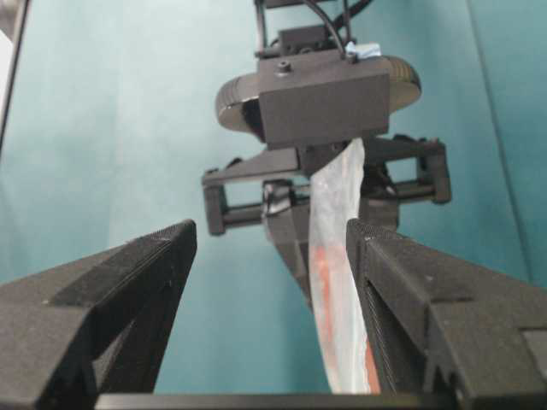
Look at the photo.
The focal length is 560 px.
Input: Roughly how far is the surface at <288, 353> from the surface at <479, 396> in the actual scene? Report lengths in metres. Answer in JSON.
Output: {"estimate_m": 0.364}
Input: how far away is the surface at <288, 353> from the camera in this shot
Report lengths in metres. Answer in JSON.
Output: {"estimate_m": 0.425}
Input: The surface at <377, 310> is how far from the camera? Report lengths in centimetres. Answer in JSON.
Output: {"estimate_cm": 12.7}
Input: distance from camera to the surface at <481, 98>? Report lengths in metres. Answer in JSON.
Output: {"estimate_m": 0.481}
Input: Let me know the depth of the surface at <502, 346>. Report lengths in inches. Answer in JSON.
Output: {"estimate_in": 3.0}
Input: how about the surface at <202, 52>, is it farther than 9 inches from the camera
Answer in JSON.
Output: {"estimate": true}
